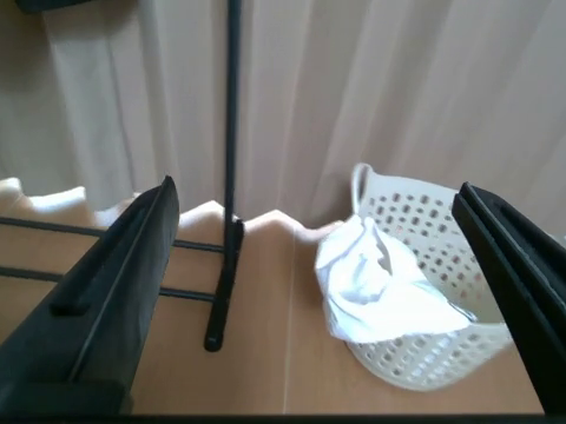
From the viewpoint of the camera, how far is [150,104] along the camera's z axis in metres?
0.959

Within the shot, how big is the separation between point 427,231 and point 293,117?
1.518 ft

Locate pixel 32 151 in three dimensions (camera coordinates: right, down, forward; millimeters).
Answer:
(-682, -165, 1045)

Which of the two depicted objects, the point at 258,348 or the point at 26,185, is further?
the point at 26,185

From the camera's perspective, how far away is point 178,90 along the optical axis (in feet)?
3.022

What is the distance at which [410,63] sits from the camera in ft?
2.843

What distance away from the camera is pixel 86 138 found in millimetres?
966

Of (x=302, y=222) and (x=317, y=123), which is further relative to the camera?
(x=302, y=222)

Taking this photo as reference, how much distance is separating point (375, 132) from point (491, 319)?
0.531m

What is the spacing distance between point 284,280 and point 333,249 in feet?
1.301

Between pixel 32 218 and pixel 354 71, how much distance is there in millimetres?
981

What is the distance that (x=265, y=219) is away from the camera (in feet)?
4.048

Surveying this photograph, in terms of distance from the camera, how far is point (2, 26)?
0.828 metres

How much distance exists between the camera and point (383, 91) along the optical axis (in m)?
0.928

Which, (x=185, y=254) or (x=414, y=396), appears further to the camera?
(x=185, y=254)

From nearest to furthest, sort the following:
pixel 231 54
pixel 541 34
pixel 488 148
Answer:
pixel 231 54, pixel 541 34, pixel 488 148

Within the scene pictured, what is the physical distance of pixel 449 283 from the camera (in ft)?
3.329

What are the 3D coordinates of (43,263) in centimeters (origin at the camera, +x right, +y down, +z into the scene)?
(-62.3, 13.3, 99.7)

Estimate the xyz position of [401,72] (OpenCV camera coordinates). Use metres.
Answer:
(0.277, -0.326, 0.886)

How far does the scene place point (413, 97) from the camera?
35.90 inches

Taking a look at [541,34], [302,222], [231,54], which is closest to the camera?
[231,54]

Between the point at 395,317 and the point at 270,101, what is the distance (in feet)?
1.992

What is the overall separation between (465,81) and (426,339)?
594 millimetres
